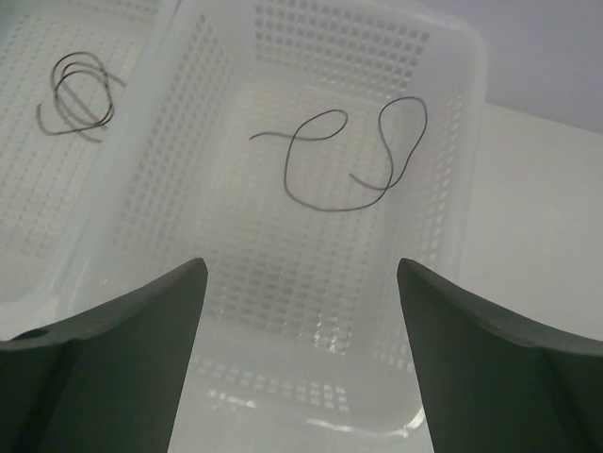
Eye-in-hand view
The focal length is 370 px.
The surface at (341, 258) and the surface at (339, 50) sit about 8.5 in from each other.
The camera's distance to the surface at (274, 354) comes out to 14.2 in.
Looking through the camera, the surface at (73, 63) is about 16.6 in away.
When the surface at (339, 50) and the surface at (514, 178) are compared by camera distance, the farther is the surface at (514, 178).
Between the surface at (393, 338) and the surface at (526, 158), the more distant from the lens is the surface at (526, 158).
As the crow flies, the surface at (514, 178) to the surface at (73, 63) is 21.1 in.
